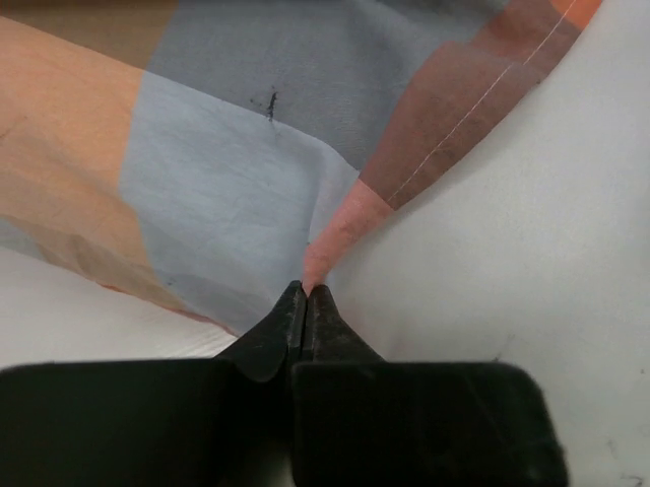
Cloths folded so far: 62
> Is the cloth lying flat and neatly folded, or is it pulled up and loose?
The cloth is loose and unfolded, with its edge pulled together at one point.
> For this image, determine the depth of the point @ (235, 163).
Around 20.1 cm.
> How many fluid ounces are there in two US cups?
There are 16 US fluid ounces in two US cups.
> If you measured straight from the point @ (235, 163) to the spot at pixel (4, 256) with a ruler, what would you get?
Around 19.6 cm.
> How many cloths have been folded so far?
So far, 62 cloths have been folded.
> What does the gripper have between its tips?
The edge of a checked cloth
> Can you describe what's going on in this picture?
A dark gripper is at the bottom of the view, with its tips closed on the edge of a piece of checked cloth. The cloth has blocks of grey, orange and reddish brown, with a line of pale stitching along one edge. Underneath is a pale, whitish surface with a few dark marks.
